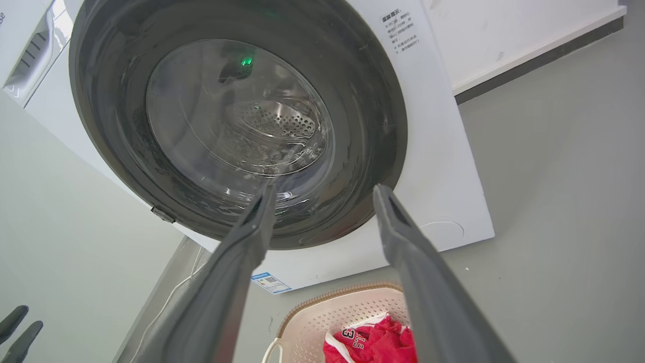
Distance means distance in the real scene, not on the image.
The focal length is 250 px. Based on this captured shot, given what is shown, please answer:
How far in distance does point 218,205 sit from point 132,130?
0.197 metres

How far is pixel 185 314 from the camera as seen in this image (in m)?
0.062

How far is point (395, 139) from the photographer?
342 millimetres

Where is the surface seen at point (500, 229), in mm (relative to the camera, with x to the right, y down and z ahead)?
(417, 116, 567)

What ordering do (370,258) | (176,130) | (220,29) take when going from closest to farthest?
(220,29) < (176,130) < (370,258)

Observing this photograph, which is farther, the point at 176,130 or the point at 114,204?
the point at 114,204

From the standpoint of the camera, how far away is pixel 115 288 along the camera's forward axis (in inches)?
43.38

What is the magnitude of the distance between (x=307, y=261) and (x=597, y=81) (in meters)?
0.962

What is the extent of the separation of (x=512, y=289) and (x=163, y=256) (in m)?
1.466

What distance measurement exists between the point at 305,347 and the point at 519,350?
0.409m

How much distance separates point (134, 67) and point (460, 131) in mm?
479

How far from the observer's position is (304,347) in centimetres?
54.7

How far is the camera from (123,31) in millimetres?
299

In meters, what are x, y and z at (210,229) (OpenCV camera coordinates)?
(-0.229, 0.105, 0.522)

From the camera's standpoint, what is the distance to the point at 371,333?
0.490 meters

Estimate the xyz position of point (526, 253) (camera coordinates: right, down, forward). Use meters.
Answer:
(0.430, 0.154, 0.505)

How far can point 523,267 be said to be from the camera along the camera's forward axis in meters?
0.490

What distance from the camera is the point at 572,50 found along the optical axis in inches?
31.19

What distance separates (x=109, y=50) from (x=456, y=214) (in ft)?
2.062

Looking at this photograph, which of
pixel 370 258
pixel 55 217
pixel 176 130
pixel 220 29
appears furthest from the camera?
pixel 55 217

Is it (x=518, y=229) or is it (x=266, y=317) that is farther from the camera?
(x=266, y=317)

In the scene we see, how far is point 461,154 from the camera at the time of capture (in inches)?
16.01
